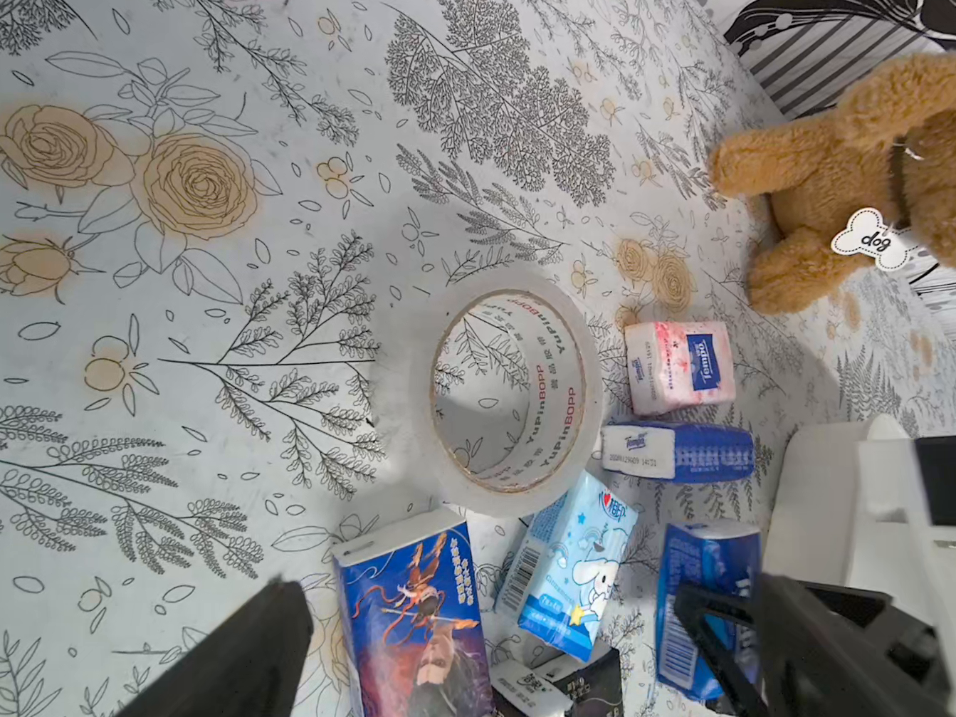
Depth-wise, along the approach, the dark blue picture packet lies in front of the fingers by 5.3 centimetres.
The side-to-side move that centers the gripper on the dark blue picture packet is 4.0 centimetres left.
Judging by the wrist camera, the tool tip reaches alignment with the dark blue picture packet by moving down.
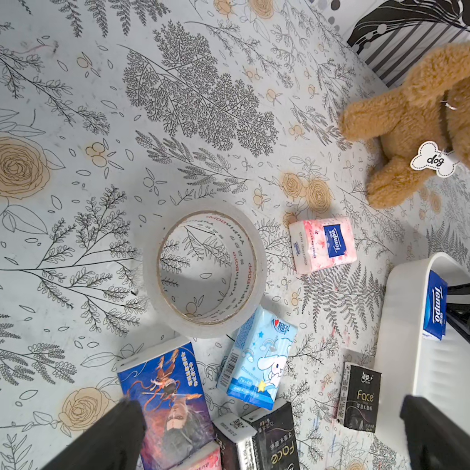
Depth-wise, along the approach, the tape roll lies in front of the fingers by 15.8 centimetres.
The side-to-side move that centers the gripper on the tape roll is 5.6 centimetres left.
